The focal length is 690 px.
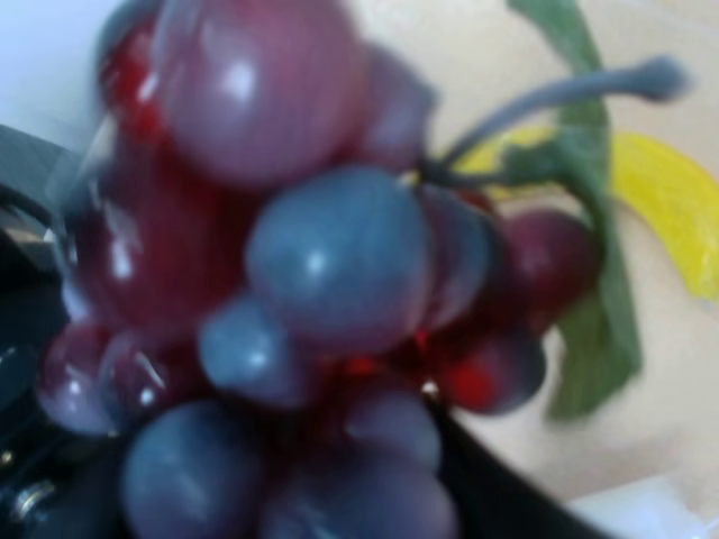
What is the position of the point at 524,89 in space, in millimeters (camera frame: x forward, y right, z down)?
(365, 83, -102)

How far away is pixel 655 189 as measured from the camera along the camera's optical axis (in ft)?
0.996

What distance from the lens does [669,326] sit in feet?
0.978

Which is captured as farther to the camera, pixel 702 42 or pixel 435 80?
pixel 435 80

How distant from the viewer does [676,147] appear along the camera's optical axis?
0.308m

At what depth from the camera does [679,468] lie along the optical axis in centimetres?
28.4

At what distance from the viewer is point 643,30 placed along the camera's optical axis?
0.327 meters

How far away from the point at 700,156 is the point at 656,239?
0.039m

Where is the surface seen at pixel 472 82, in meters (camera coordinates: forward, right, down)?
(0.387, 0.059, -0.113)

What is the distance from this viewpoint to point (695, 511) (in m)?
0.268

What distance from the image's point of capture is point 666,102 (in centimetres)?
31.5

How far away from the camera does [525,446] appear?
13.06 inches

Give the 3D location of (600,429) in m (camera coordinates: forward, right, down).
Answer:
(0.310, 0.105, 0.065)

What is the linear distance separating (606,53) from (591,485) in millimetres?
204

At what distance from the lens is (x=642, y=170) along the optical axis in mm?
311

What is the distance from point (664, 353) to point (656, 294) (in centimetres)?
2.6

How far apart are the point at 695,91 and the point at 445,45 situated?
0.490 feet

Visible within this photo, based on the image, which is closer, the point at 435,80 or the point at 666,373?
the point at 666,373

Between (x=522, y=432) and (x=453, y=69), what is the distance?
207 millimetres
